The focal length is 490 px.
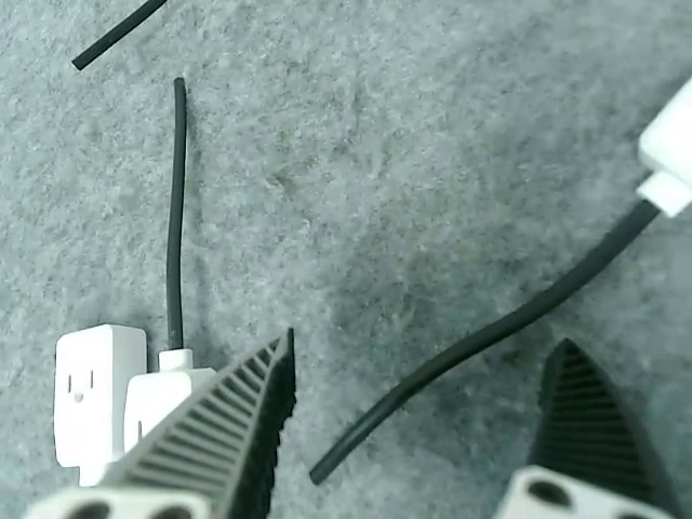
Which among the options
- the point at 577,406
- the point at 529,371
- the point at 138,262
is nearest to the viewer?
the point at 577,406

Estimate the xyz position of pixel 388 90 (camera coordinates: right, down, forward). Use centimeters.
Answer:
(1.7, -5.2, 15.6)

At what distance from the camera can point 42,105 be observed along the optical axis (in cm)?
21.8

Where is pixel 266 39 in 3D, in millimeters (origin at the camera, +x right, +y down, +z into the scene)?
(-25, -78, 178)

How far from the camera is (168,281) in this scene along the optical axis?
16.4cm

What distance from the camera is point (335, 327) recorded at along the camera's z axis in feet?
0.48

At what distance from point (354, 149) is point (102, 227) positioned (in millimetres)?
106

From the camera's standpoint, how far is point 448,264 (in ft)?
0.46

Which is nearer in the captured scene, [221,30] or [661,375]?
[661,375]

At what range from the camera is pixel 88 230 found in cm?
19.4

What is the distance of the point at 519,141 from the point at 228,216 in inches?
3.77

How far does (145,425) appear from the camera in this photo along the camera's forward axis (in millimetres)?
144

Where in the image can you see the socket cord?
[487, 335]

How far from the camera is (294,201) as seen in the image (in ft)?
0.53

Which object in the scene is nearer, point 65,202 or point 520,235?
point 520,235

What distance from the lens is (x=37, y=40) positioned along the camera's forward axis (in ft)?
0.74

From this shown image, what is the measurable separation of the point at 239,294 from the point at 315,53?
8.6 centimetres

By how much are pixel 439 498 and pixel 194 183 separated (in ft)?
0.42
